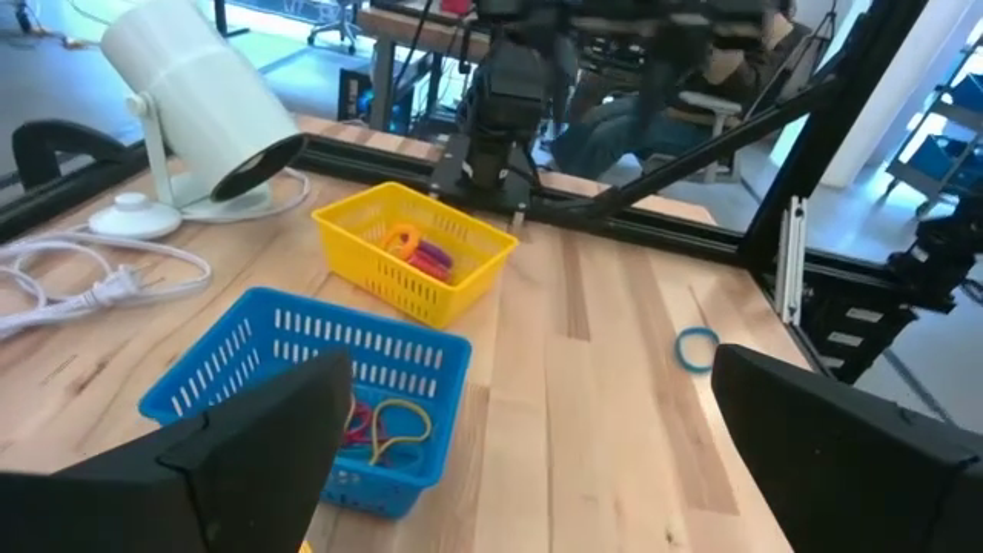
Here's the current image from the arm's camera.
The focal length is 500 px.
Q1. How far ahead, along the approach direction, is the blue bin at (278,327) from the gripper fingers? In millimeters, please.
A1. 210 millimeters

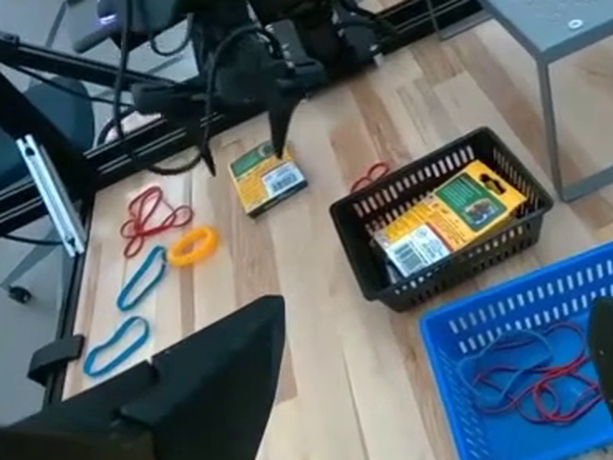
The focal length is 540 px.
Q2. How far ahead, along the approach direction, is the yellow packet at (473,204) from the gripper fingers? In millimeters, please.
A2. 325 millimeters

